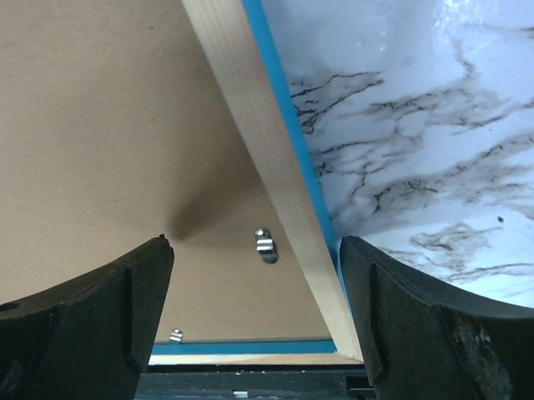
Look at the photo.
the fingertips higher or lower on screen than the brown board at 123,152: lower
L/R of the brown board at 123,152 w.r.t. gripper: left
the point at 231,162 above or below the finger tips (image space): above
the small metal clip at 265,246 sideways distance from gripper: 4 mm to the right
